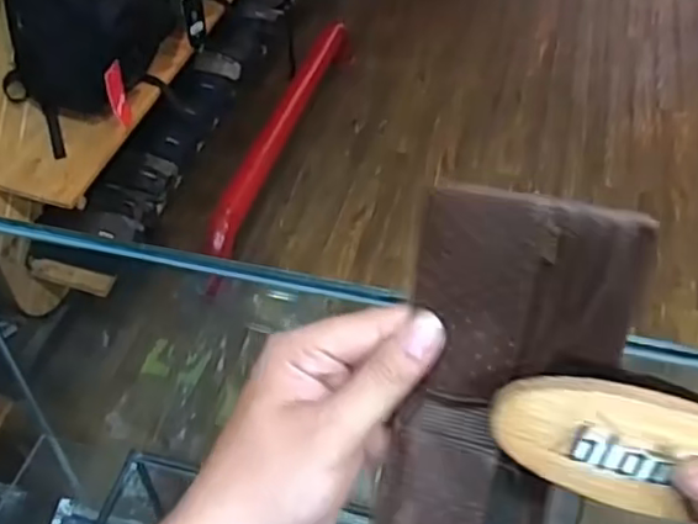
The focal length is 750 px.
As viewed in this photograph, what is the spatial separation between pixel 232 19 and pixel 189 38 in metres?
0.410

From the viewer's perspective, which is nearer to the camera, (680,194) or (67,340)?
(67,340)

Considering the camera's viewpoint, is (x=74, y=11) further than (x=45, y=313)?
No

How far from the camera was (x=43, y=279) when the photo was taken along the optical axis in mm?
1878

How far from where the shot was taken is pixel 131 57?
166.8 cm

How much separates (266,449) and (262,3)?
7.847 ft

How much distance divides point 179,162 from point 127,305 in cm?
41.0

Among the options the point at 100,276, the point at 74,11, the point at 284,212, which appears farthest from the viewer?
the point at 284,212

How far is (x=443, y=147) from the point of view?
2.789 meters

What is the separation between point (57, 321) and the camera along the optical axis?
194.6cm

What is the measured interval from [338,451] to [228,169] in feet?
8.028

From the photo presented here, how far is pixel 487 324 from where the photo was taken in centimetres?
33.0

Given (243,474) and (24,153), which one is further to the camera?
(24,153)

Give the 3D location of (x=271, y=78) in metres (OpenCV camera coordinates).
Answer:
(-0.278, -0.656, 2.716)

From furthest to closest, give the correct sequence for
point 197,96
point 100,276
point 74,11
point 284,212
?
point 284,212, point 197,96, point 100,276, point 74,11

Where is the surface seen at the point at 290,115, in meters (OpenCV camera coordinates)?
(-0.195, -0.482, 2.500)

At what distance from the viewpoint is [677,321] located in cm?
222.9

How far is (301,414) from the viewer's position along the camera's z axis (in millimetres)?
330

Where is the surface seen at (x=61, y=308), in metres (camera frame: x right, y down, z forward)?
(-0.775, 0.126, 1.981)

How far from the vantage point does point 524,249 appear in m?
0.304

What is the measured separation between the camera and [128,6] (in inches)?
62.46

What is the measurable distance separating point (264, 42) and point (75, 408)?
1.338 metres

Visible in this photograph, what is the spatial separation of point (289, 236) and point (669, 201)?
49.69 inches
